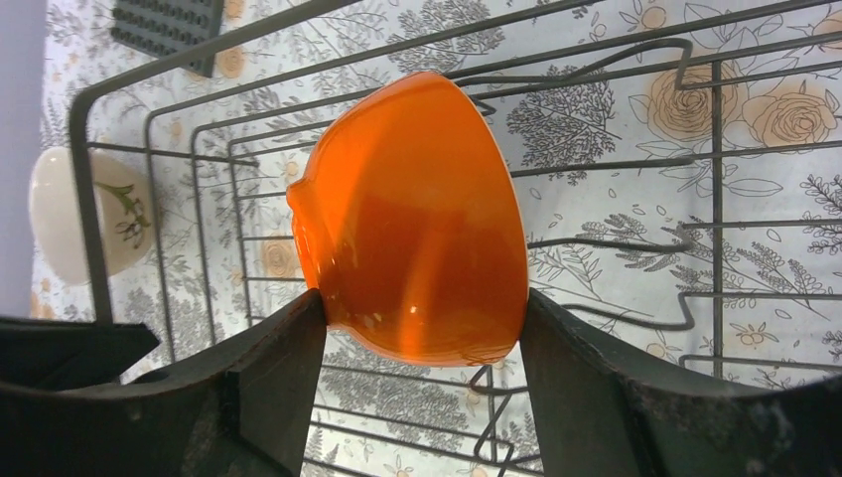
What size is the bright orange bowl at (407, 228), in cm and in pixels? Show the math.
Actual size: about 8.9 cm
Edge pixels: (374, 93), (441, 365)
Apparent size = sqrt((441 - 374)^2 + (365 - 93)^2) = 280 px
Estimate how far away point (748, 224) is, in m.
0.199
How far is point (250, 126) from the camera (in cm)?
33.5
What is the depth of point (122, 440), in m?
0.052
